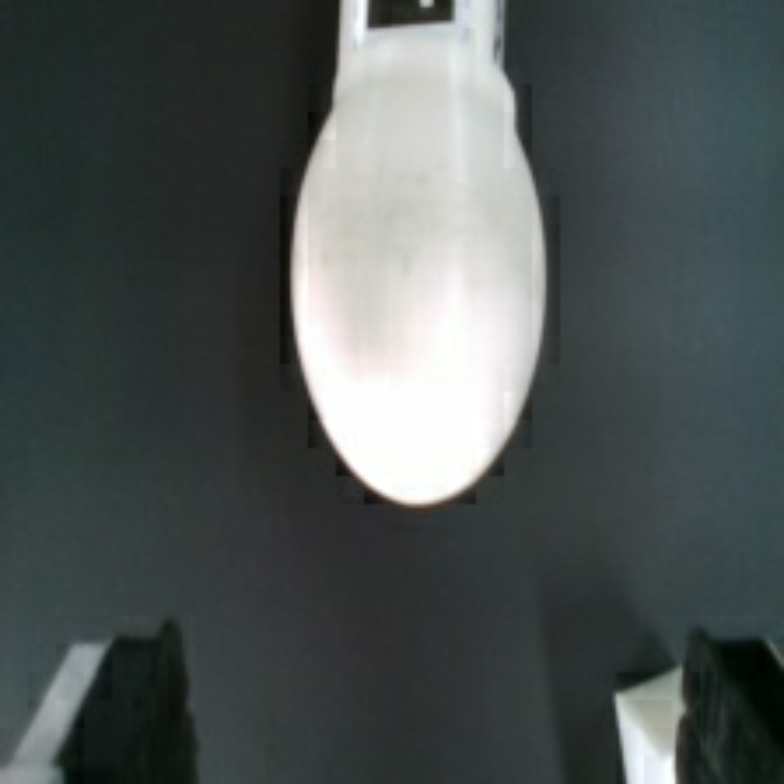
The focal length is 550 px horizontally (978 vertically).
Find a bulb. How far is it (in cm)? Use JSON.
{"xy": [421, 281], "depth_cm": 10.8}
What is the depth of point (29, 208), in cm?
16.6
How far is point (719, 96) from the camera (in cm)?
17.0
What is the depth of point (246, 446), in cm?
16.6
